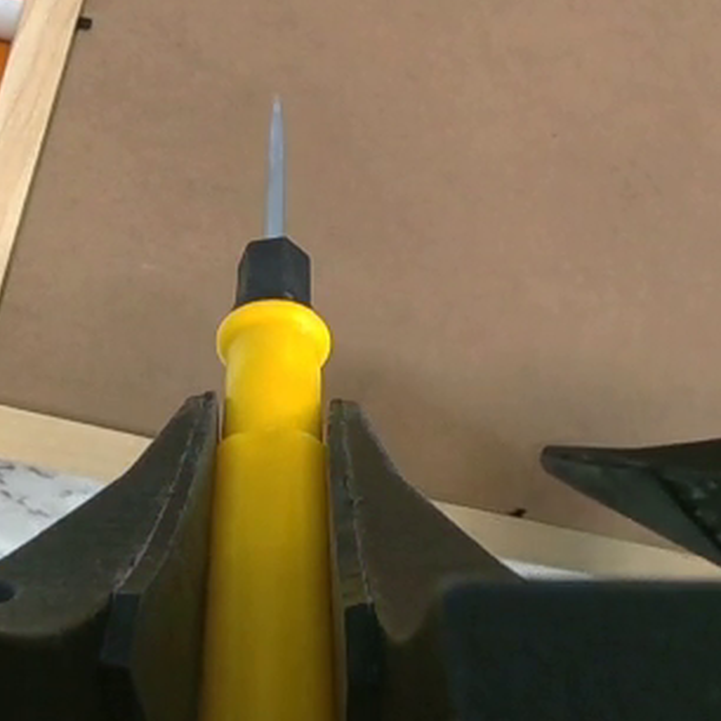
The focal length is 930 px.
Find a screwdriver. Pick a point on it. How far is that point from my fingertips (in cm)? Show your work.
Where the fingertips would meet: pixel (277, 421), depth ~ 14.9 cm
Screwdriver: pixel (267, 627), depth ~ 4.1 cm
Ahead = object depth - fingertip depth = 4.1 - 14.9 = -10.8 cm
Right of the fingertips ~ 0.4 cm
Down from the fingertips ~ -0.5 cm
Distance = sqrt(ahead**2 + right**2 + down**2) = sqrt((-10.8)**2 + 0.4**2 + (-0.5)**2) = 10.8 cm
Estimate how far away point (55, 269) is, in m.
0.277
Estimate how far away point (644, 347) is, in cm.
38.8
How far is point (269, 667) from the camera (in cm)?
4.4
